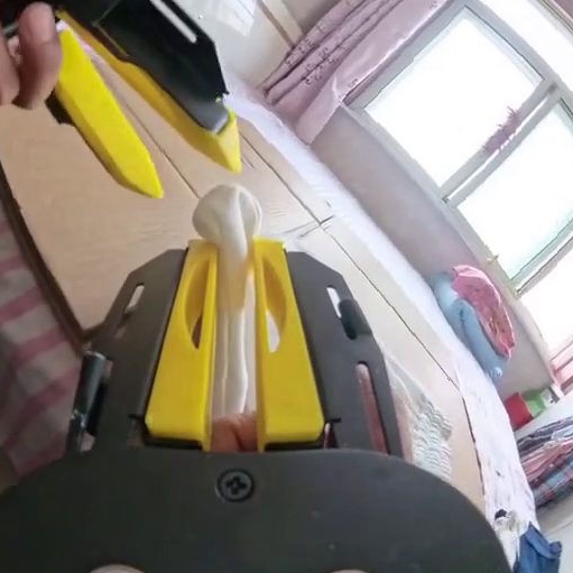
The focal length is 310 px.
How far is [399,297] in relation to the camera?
3.848ft

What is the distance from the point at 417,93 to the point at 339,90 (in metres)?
0.806

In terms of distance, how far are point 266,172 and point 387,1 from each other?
92.68 inches

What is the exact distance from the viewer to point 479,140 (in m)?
2.392

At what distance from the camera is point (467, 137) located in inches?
95.22

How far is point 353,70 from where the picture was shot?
2.177 m

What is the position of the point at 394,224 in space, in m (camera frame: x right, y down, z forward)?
(0.905, -0.492, 2.540)

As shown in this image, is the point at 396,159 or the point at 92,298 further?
the point at 396,159

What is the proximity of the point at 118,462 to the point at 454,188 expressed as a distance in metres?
3.074

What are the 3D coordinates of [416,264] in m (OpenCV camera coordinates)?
(1.088, -0.167, 2.544)

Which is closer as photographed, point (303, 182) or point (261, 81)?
point (303, 182)

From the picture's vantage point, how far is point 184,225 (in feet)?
1.335

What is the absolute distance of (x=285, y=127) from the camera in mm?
2092

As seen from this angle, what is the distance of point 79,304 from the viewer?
226 millimetres

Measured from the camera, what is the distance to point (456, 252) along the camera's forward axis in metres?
2.458

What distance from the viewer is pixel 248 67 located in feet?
6.726

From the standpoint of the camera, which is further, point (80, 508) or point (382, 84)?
point (382, 84)

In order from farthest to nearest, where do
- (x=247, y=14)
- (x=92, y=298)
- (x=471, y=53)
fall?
(x=471, y=53) > (x=247, y=14) > (x=92, y=298)

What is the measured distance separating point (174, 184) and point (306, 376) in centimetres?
45.9

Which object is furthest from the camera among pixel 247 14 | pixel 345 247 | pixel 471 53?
pixel 471 53

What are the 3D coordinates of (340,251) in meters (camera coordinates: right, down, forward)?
(0.167, -0.105, 0.965)

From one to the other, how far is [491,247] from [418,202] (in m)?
0.876
